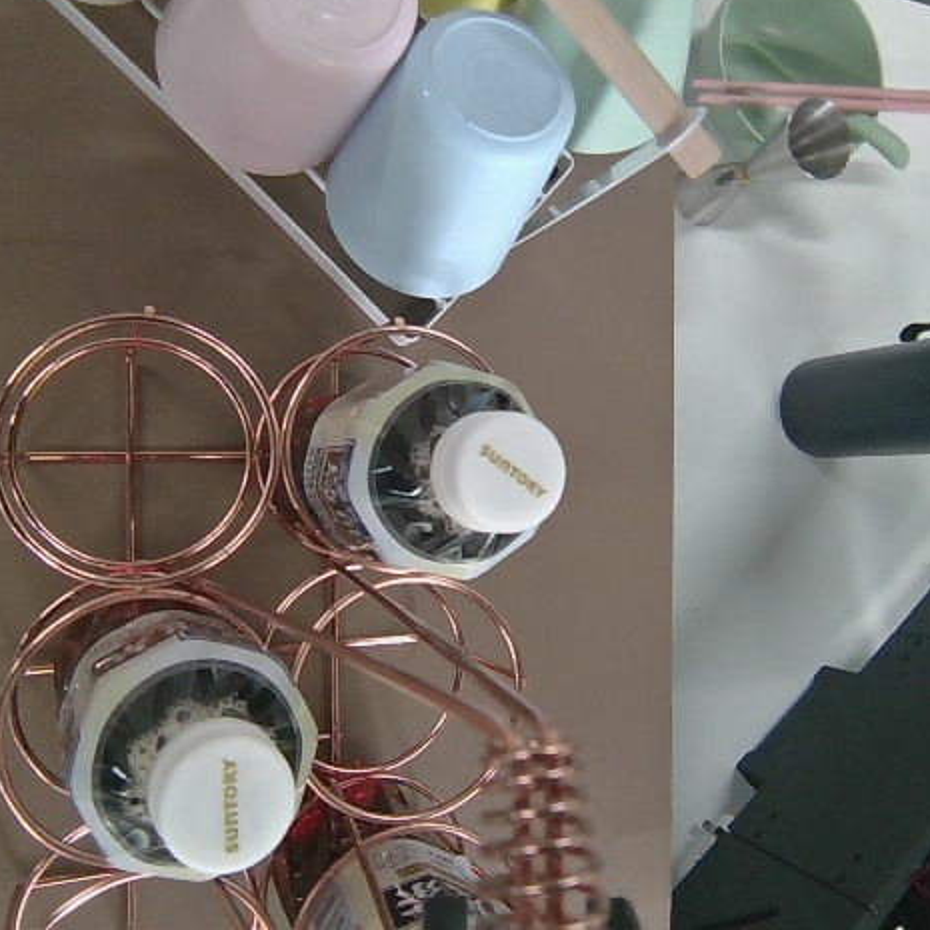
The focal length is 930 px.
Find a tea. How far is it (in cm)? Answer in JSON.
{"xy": [499, 471], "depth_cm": 23.3}
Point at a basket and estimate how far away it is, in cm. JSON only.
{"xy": [129, 451], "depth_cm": 40.1}
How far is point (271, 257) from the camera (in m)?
0.426
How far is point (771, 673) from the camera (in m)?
0.644
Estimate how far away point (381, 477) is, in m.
0.264
